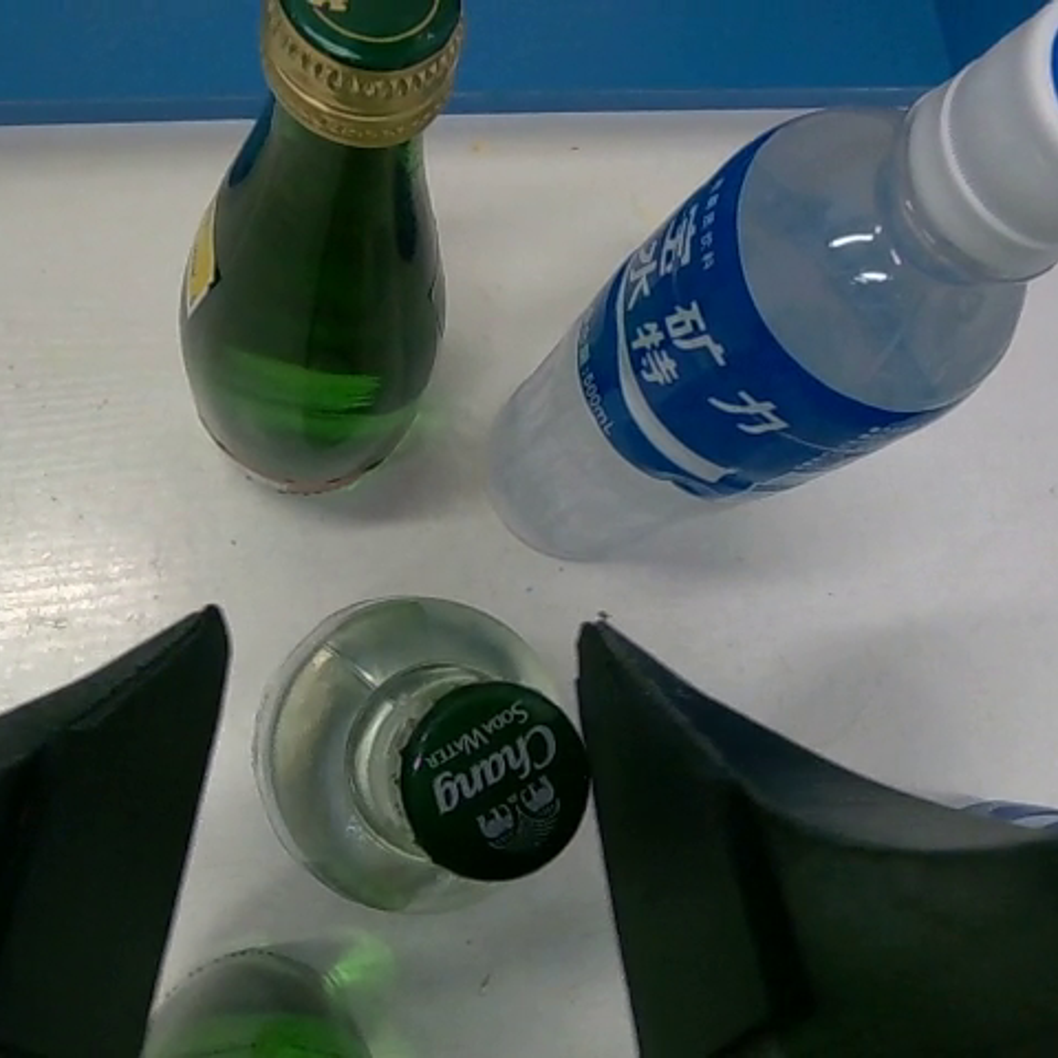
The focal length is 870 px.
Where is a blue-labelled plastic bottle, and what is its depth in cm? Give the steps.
Position in the image: (768, 331)
Endpoints: (763, 135), (901, 435)
Apparent span = √((901 − 763)² + (435 − 135)²) = 330 px
Real span ≈ 5.9 cm
Distance from the camera = focal length × real span / apparent span = 870 × 5.9 / 330 = 15.6 cm
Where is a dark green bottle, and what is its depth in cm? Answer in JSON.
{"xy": [316, 287], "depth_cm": 16.4}
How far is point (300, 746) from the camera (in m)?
0.157
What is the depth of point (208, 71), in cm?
29.3
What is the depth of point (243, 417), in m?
0.211
